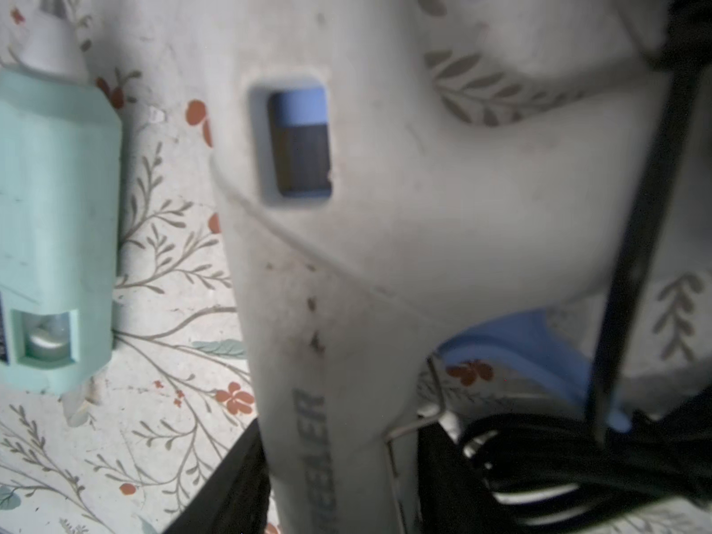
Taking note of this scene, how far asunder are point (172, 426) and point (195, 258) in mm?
78

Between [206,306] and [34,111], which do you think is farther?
[206,306]

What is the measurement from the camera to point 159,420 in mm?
130

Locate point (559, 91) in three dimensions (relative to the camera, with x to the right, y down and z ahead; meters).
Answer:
(0.047, -0.038, 0.069)

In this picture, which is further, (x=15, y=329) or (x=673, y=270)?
(x=15, y=329)

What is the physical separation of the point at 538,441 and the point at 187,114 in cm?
13.8

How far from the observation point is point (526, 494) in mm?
98

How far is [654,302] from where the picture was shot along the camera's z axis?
8.3 cm

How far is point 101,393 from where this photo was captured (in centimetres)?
13.0

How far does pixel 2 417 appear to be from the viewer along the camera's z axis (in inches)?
5.81

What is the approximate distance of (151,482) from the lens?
0.14 m

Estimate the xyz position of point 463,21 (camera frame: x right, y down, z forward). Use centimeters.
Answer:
(2.4, -5.2, 6.8)

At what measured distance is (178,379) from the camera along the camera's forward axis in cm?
12.0

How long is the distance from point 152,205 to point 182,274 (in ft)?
0.08

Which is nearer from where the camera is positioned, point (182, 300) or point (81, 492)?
point (182, 300)

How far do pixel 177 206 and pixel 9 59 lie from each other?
64 mm

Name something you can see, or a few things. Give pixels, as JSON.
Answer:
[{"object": "white plastic glue gun", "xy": [372, 231]}]

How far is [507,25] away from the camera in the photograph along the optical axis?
0.219 ft
